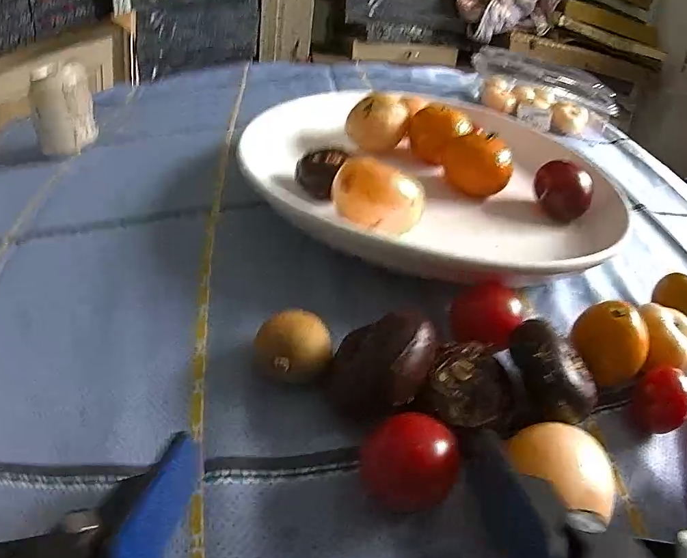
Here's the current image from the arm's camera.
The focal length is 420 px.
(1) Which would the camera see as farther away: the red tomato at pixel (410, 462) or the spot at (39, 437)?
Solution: The spot at (39, 437).
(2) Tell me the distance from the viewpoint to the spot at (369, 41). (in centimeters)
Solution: Around 117.8 centimeters.
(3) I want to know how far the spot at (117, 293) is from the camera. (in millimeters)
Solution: It's roughly 191 millimeters from the lens.
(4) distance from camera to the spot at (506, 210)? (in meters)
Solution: It's about 0.259 meters away.
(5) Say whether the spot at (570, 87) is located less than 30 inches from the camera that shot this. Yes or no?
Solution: Yes.
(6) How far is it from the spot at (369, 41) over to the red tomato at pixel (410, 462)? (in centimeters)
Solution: About 134.2 centimeters.
